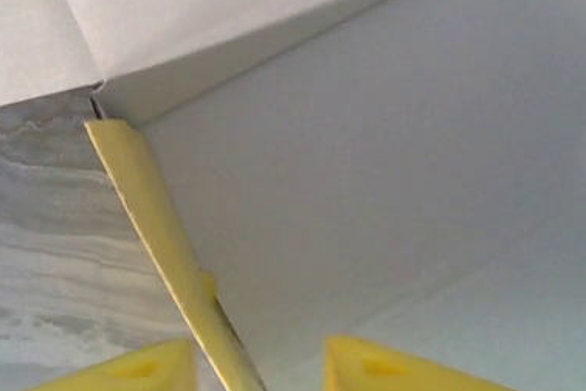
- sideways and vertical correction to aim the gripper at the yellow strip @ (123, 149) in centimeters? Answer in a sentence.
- That's 3.0 centimetres left and 1.1 centimetres up.
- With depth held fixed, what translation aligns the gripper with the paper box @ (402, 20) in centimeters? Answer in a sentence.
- 4.1 centimetres right and 2.9 centimetres up should do it.
